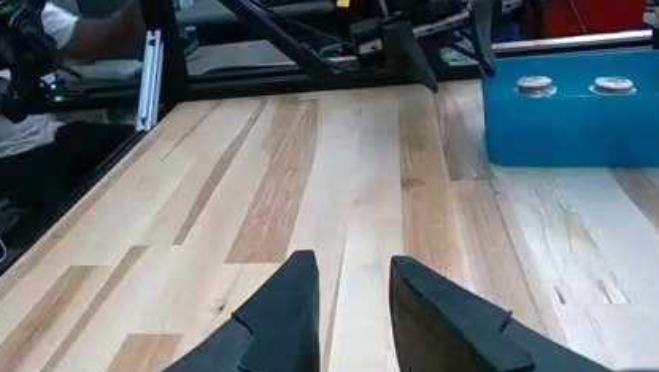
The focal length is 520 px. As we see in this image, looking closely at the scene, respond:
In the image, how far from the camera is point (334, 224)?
1.366 feet

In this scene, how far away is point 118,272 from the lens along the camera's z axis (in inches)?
15.19

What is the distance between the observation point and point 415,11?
20.43 inches

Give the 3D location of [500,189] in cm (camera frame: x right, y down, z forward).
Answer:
(14.1, 0.3, 43.6)

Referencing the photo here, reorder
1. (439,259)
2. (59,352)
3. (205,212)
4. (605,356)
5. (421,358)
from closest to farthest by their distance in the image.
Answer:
1. (421,358)
2. (605,356)
3. (59,352)
4. (439,259)
5. (205,212)

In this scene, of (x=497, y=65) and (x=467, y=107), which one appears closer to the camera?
(x=497, y=65)

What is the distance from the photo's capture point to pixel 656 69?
0.51 m

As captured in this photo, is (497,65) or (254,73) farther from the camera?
(254,73)

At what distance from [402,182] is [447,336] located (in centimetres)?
39.9

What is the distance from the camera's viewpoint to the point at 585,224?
38.0 centimetres

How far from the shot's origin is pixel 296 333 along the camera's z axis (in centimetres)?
7.2

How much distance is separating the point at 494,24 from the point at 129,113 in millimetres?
544

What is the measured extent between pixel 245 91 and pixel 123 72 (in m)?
0.24

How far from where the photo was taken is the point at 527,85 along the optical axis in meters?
0.48

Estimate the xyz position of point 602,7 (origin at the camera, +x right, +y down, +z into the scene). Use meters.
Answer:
(1.369, -0.899, 2.656)

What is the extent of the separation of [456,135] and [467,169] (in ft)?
0.26

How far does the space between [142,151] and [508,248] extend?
0.42m

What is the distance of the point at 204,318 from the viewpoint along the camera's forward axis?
1.080 ft

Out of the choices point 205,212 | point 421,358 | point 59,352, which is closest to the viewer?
point 421,358

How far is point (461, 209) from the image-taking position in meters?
0.42

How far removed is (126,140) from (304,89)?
251 mm

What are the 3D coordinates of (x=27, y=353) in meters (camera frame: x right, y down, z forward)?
(-0.189, 0.105, 0.314)

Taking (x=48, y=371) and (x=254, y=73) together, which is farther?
(x=254, y=73)
